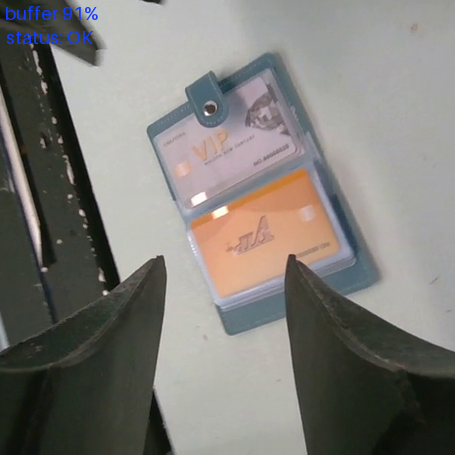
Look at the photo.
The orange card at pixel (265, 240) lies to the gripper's right.
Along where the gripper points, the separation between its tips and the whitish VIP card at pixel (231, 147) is 13 cm.
